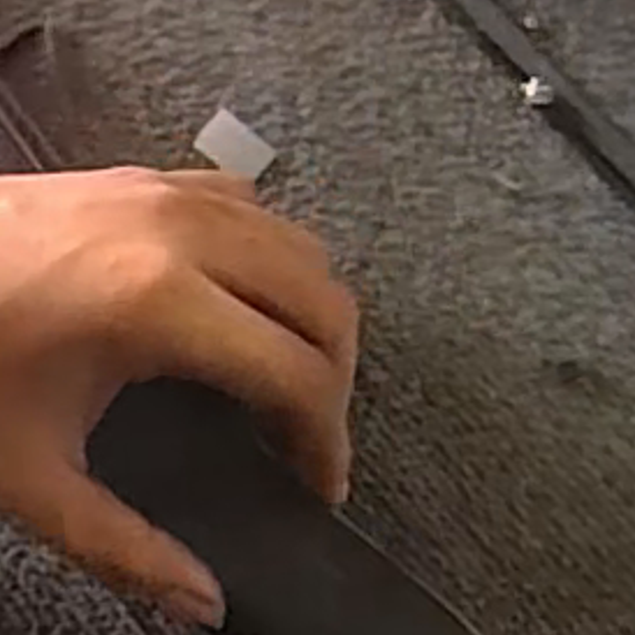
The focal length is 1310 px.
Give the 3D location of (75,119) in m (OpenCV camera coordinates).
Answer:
(-0.080, -0.065, 0.445)

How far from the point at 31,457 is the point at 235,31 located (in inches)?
6.92

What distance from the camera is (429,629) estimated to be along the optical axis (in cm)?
37.2

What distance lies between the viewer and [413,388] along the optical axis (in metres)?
0.412

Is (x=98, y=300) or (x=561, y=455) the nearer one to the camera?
(x=98, y=300)

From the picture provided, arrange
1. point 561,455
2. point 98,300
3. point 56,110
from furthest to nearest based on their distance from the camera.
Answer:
1. point 56,110
2. point 561,455
3. point 98,300

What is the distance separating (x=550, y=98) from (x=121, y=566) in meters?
0.207

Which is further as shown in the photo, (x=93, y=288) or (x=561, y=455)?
(x=561, y=455)

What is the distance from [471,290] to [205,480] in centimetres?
10.6

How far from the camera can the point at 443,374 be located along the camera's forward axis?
412 millimetres

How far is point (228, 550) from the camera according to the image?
0.381 meters

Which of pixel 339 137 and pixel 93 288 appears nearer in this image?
pixel 93 288

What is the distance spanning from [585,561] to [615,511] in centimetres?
1.9

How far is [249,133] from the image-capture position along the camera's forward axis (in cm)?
43.9

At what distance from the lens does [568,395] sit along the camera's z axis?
408 mm

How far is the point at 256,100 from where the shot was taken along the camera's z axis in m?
0.442

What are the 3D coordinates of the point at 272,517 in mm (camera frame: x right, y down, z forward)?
(-13, 58, 381)

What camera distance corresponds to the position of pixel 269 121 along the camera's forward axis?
0.440m

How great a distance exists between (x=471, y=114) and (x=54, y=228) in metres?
0.159

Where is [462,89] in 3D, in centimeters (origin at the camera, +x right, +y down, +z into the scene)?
(4.8, -7.6, 43.9)

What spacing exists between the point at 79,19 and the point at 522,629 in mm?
248

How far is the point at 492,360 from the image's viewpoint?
0.413m

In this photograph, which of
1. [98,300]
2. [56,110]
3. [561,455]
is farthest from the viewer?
[56,110]
